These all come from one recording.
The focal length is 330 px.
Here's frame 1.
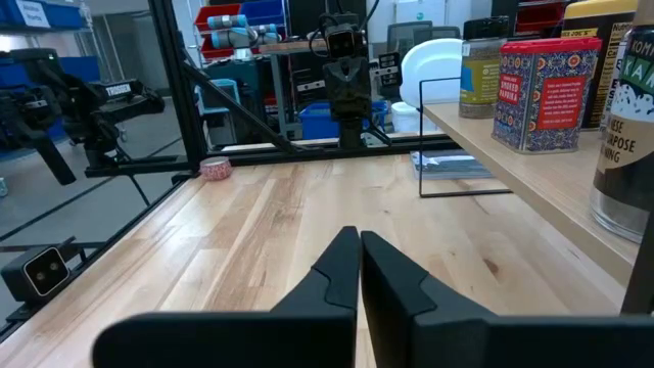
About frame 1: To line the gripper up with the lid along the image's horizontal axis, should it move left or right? right
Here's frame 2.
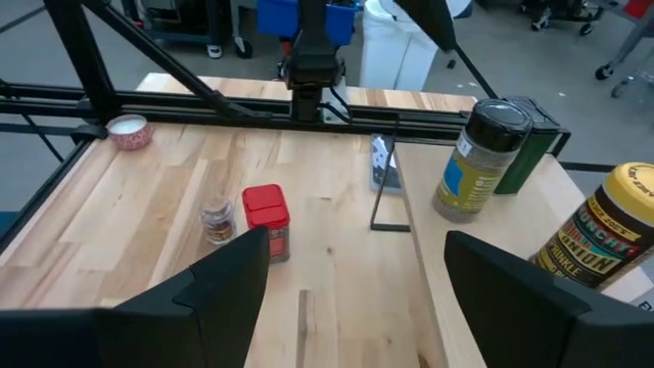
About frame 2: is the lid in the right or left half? right
